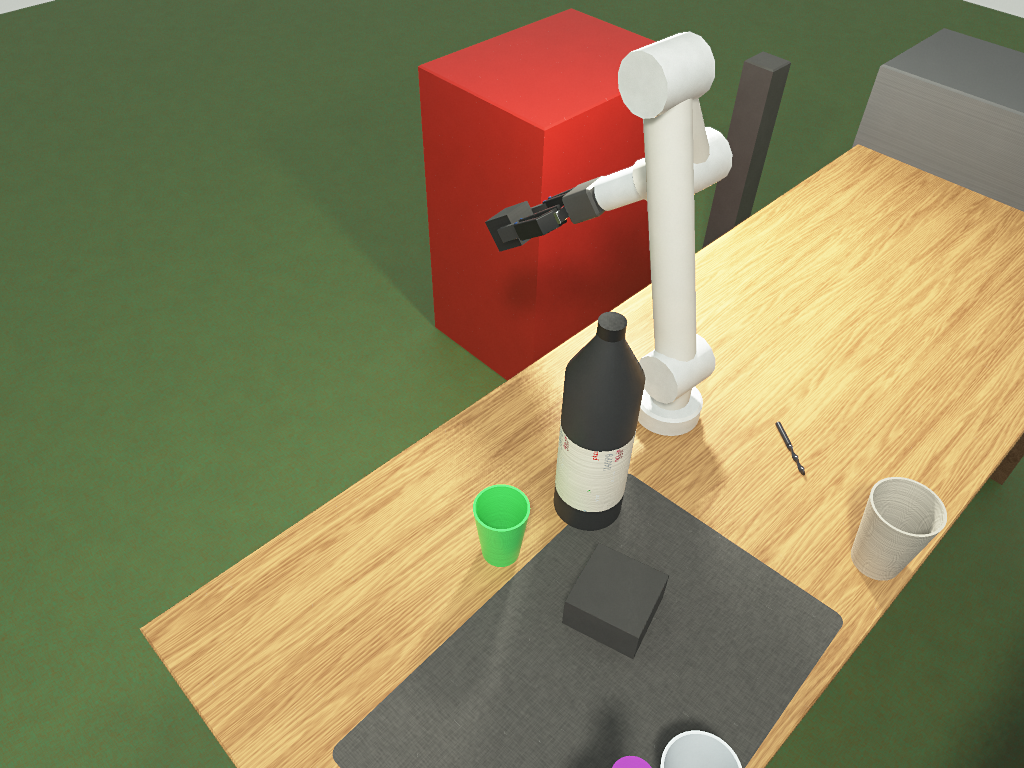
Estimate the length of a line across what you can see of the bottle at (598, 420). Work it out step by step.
Physical span ≈ 8.3 cm
Opposite edges: (561, 417), (636, 424)
Span in pixels = √((636 - 561)² + (424 - 417)²) = 75 px
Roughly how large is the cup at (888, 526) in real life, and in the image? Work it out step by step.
Physical span ≈ 12.4 cm
Opposite edges: (853, 562), (927, 488)
Span in pixels = √((927 - 853)² + (562 - 488)²) = 105 px
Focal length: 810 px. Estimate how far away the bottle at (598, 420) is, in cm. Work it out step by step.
Distance from the camera = focal length · physical span / span in pixels = 810 · 8.3 / 75 = 89.6 cm
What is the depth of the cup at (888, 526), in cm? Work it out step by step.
Distance from the camera = focal length · physical span / span in pixels = 810 · 12.4 / 105 = 95.7 cm
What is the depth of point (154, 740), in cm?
156.6
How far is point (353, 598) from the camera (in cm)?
95.0
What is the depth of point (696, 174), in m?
0.99
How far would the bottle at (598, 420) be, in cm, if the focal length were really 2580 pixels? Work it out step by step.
Distance from the camera = focal length · physical span / span in pixels = 2580 · 8.3 / 75 = 285.5 cm
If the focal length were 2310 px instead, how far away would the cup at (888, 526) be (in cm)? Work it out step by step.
Distance from the camera = focal length · physical span / span in pixels = 2310 · 12.4 / 105 = 272.8 cm
